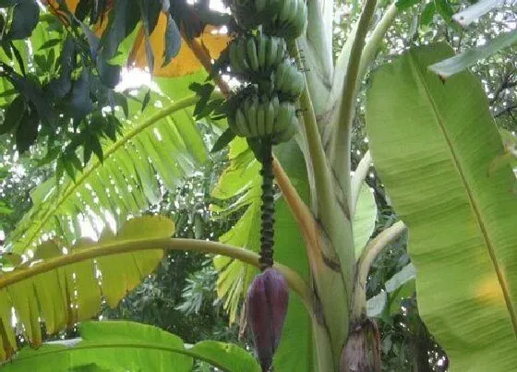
1. So is the yellowing leaf at x=184, y=54 further from the camera than 27 ft, would you say?
Options: Yes | No
No
2. Estimate depth: the unripe green banana at x=253, y=118.
Options: 14.6 ft | 7.3 ft | 10.3 ft | 20.7 ft
10.3 ft
3. What is the distance between the camera and the curved leaf stem at x=367, y=264?
Options: 13.9 ft | 6.6 ft
13.9 ft
4. I'm trying to figure out how much farther back the spot at pixel x=78, y=213 is than the green banana bunch at x=264, y=118. Any idea?
Options: 12.4 ft | 6.3 ft
6.3 ft
5. From this vantage point, how far off is the spot at pixel x=79, y=102?
Options: 17.0 ft | 10.8 ft | 6.9 ft | 4.4 ft
10.8 ft
6. In this picture, how far from the camera is the spot at pixel x=65, y=198?
Options: 2.4 ft | 16.4 ft | 8.6 ft | 4.5 ft
16.4 ft
7. Find the real distance, not the image one, between the curved leaf stem at x=367, y=264 and the green banana bunch at x=264, y=118.
Options: 3.0 ft | 4.2 ft
4.2 ft
